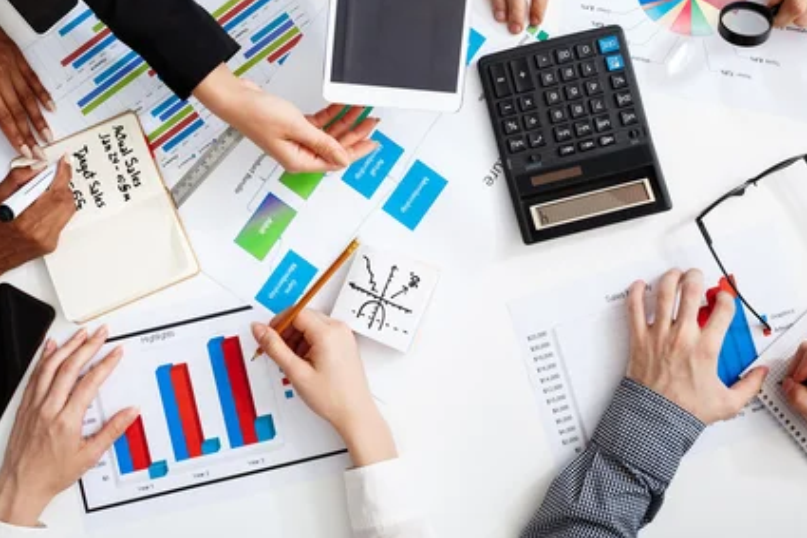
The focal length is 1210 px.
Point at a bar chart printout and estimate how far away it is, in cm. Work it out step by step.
Location: (198, 415)
Endpoints: (88, 428), (299, 400)
Apparent span = √((299 - 88)² + (428 - 400)²) = 213 px
Actual span ≈ 20.2 cm
Depth = focal length · actual span / apparent span = 1210 · 20.2 / 213 = 114.8 cm
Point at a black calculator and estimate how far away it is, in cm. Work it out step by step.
Location: (572, 134)
Endpoints: (544, 42), (602, 225)
Apparent span = √((602 - 544)² + (225 - 42)²) = 192 px
Actual span ≈ 18.2 cm
Depth = focal length · actual span / apparent span = 1210 · 18.2 / 192 = 114.7 cm
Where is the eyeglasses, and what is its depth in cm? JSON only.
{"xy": [743, 192], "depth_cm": 114.5}
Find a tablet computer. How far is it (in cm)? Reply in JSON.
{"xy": [401, 0], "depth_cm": 110.8}
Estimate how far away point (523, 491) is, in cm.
113.0
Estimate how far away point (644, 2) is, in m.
1.17
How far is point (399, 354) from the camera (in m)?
1.15
